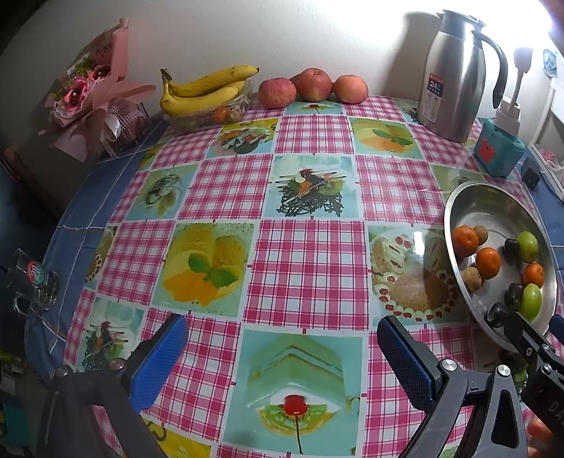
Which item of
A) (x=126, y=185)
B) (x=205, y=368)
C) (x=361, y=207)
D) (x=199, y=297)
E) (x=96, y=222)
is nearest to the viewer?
(x=205, y=368)

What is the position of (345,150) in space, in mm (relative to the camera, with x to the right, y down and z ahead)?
(95, -120, 322)

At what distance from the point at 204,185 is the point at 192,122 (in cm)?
19.2

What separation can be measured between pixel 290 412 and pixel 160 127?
0.629 metres

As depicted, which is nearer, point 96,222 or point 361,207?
point 361,207

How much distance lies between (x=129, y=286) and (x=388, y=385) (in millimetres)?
316

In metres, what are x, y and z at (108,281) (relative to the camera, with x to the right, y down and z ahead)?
(-0.249, 0.069, 0.251)

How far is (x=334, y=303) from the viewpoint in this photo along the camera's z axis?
0.667ft

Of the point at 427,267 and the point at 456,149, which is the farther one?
the point at 456,149

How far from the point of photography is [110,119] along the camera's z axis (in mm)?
346

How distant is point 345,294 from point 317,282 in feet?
0.100

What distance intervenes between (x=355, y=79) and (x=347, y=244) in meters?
0.355

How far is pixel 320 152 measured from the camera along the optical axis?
12.79 inches

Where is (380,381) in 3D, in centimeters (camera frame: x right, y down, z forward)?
(8.7, 13.1, 15.2)

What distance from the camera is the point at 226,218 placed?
0.279 m

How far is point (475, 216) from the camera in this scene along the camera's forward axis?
0.229m

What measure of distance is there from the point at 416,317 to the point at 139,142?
2.127 ft

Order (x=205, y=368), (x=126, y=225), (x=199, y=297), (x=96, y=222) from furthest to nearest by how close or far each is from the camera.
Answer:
(x=96, y=222) → (x=126, y=225) → (x=199, y=297) → (x=205, y=368)

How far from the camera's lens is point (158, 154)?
396 millimetres

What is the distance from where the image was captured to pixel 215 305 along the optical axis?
0.713ft

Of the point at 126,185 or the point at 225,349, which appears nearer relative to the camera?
the point at 225,349

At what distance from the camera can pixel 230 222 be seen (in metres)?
0.275

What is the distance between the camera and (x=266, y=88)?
1.276 feet
